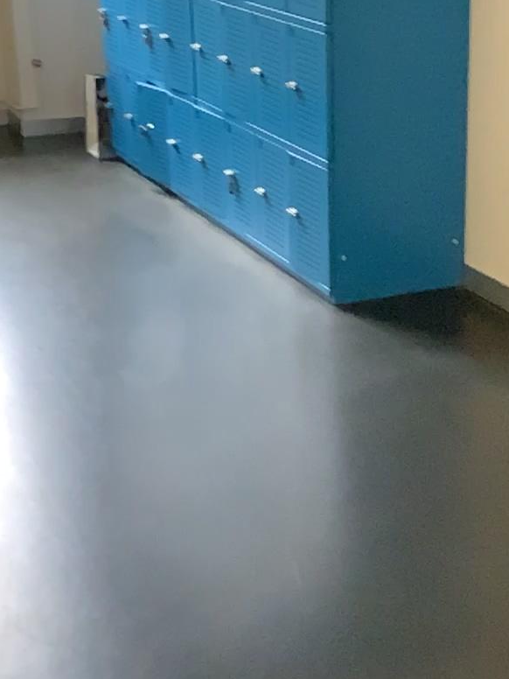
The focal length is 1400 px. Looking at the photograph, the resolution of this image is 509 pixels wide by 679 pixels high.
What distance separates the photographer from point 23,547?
303 cm

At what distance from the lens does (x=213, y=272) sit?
4816mm

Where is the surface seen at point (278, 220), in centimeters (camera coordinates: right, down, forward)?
(8, -40, 469)

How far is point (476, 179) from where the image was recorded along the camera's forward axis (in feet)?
14.6

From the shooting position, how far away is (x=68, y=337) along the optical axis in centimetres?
423

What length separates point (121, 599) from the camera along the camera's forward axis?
2815 mm

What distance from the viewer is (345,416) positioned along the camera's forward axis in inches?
142

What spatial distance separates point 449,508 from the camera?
10.2 ft

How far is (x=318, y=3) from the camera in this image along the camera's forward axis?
4177 mm

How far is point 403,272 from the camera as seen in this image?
457cm
